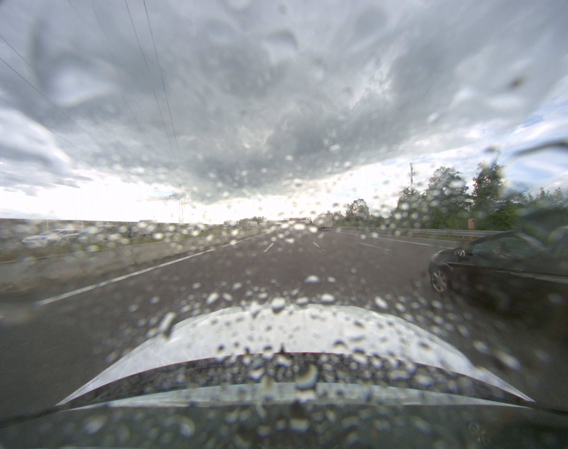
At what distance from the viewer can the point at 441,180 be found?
43398mm

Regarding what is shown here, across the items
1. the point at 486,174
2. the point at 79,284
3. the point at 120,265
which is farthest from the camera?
the point at 486,174

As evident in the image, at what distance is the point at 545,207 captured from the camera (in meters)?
16.3

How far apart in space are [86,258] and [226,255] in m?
5.54

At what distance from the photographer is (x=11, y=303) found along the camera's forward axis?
448 cm

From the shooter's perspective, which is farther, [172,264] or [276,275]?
[172,264]

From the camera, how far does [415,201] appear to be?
33.8 metres

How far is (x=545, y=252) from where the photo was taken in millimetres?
2724

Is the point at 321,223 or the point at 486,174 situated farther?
the point at 321,223

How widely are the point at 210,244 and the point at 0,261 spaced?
38.2ft

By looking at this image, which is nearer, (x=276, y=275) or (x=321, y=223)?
(x=276, y=275)

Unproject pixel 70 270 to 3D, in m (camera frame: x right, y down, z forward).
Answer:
(-6.42, 1.37, 6.28)

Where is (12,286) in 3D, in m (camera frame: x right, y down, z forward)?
(-6.35, 1.44, 4.89)

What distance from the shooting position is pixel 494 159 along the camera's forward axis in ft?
98.3

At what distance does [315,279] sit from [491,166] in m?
40.3

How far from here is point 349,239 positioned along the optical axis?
70.3 feet

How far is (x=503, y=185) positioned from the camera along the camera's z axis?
2794cm

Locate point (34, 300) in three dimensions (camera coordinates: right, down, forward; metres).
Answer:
(-5.50, 1.65, 4.62)

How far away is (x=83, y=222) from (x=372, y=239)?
44.2 metres

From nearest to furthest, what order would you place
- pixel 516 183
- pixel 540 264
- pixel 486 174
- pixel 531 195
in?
pixel 540 264 < pixel 531 195 < pixel 516 183 < pixel 486 174

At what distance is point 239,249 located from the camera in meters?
13.7

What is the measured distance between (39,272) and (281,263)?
22.5ft

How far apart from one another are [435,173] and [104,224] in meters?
65.8
